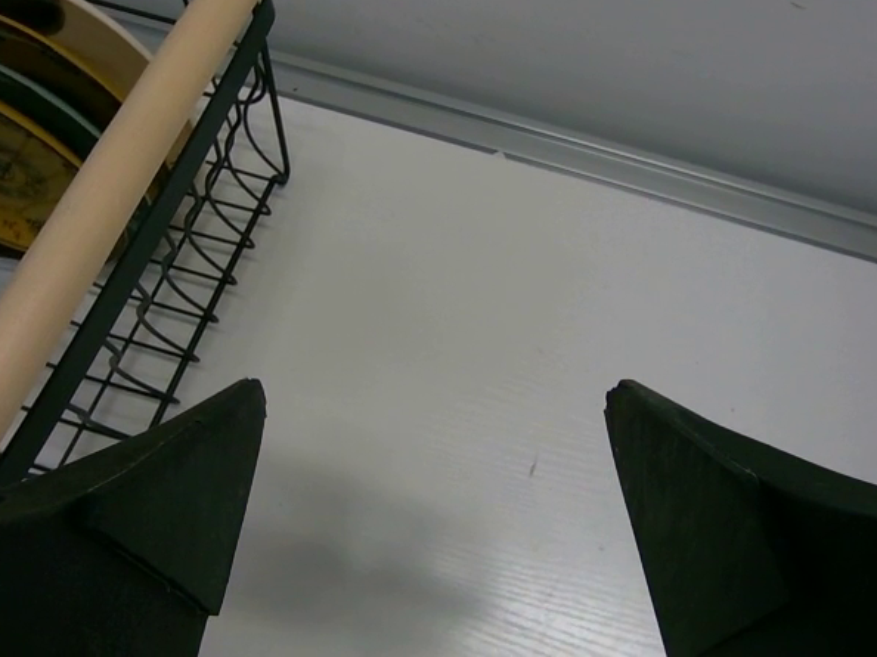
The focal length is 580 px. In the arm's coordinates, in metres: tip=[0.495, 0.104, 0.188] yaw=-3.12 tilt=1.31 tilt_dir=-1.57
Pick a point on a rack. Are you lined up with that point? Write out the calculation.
Rack: at (129, 347)
Where the gripper would land, going straight down: (422, 503)
Gap right in the picture ≈ -0.181 m
Gap up in the picture ≈ 0.091 m
Picture right, in the arm's axes = (cos(yaw), sin(yaw)) = (cos(-3.12), sin(-3.12)) = (-1.000, -0.022)
Picture up, in the arm's axes = (-sin(yaw), cos(yaw)) = (0.022, -1.000)
Move = gap right * picture right + gap up * picture up = -0.181 * (-1.000, -0.022) + 0.091 * (0.022, -1.000) = (0.183, -0.087) m
Target = tip + move = (0.495, 0.104) + (0.183, -0.087) = (0.678, 0.017) m
Length of the move = sqrt(0.183^2 + (-0.087)^2) = 0.203 m
Lined up (within 0.02 m)? 0.203 >= 0.02, so no
